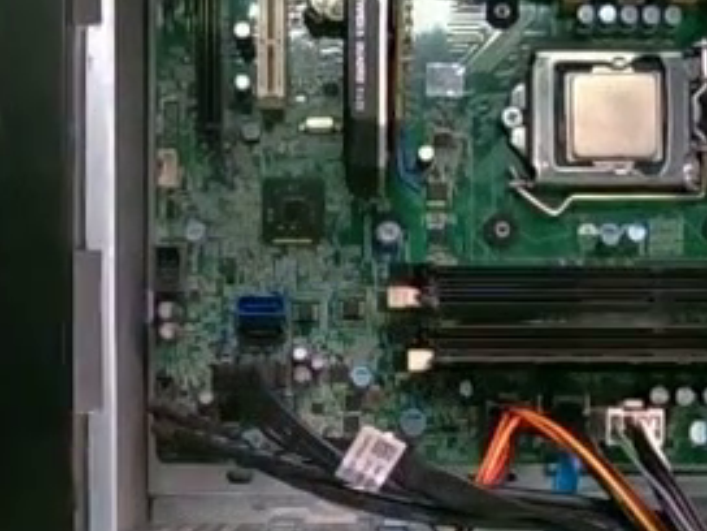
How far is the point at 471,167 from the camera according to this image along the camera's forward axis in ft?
1.183

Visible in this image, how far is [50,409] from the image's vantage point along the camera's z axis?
0.639ft

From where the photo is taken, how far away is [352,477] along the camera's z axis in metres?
0.283

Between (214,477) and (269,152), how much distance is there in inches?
4.46

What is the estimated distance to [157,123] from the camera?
361mm

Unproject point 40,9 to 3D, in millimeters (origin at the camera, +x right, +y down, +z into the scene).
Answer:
(-60, -49, 206)

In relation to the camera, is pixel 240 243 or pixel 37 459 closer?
pixel 37 459

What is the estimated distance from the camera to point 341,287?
1.163 feet

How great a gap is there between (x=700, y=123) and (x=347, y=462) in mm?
176

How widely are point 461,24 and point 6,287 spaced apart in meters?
0.216

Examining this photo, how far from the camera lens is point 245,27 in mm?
358

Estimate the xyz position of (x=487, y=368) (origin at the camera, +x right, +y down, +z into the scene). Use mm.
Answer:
(44, 35, 343)

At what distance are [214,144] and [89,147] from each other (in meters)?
0.154

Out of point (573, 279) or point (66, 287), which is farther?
point (573, 279)

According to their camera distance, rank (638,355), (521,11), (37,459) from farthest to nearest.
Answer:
(521,11)
(638,355)
(37,459)

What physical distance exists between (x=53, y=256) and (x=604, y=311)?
0.207 meters

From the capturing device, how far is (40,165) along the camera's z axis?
0.661 ft

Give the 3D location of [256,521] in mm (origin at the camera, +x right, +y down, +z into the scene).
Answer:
(-32, 85, 334)

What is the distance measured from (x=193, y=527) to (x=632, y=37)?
0.221m

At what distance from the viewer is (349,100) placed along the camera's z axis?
0.294 meters

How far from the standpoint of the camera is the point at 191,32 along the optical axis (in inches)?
14.39

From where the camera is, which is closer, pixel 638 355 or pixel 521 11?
pixel 638 355

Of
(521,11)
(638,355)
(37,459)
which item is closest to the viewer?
(37,459)
